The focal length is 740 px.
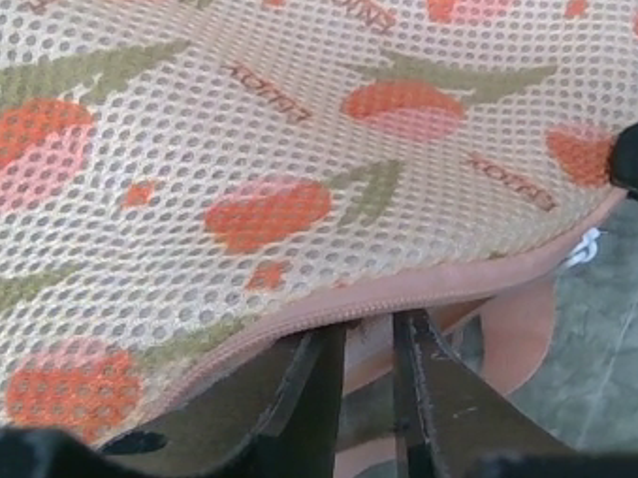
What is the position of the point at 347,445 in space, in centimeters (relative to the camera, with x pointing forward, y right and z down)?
(21.1, 0.8, 5.8)

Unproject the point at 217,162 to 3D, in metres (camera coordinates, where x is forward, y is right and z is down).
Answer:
(0.156, -0.021, -0.016)

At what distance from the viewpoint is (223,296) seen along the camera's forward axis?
0.148m

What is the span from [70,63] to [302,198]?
0.189 feet

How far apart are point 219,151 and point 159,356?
43 millimetres

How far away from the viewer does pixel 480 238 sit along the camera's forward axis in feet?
0.490

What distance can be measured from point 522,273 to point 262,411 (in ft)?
0.259

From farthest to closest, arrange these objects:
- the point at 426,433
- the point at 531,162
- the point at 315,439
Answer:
the point at 531,162
the point at 315,439
the point at 426,433

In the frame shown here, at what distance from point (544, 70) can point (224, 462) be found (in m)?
0.138

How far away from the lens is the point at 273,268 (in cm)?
14.8

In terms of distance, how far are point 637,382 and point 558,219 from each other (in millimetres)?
104

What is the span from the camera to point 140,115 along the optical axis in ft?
0.519

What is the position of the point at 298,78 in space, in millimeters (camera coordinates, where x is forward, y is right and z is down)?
(171, -4, -37)

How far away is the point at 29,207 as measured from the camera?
15.9cm

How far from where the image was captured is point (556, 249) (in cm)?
15.4

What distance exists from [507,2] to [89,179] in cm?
10.7

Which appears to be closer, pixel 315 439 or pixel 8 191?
pixel 315 439

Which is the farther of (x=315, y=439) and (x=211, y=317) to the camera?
(x=211, y=317)

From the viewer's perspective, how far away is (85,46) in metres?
0.162

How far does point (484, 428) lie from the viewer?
0.081 metres

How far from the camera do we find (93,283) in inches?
6.12

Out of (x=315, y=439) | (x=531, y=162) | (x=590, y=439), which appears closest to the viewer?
(x=315, y=439)
